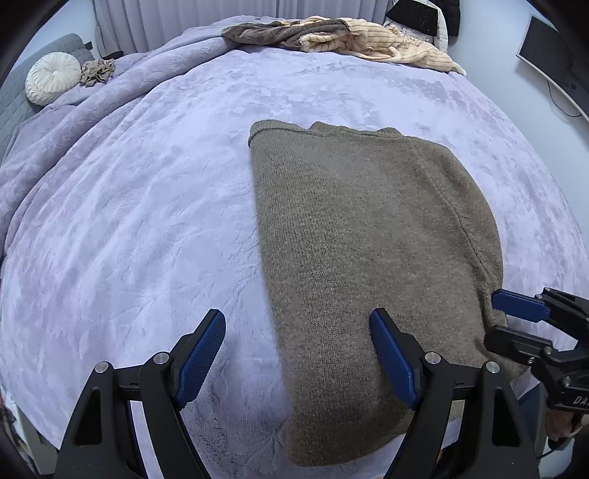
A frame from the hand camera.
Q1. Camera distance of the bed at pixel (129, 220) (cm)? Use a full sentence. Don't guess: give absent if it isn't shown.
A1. In this image, the depth of the bed at pixel (129, 220) is roughly 19.0 centimetres.

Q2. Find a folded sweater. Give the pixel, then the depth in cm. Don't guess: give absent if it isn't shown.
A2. (361, 240), 13.9 centimetres

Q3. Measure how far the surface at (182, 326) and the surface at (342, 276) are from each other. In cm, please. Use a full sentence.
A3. The surface at (182, 326) and the surface at (342, 276) are 11.9 centimetres apart.

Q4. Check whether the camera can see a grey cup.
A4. No

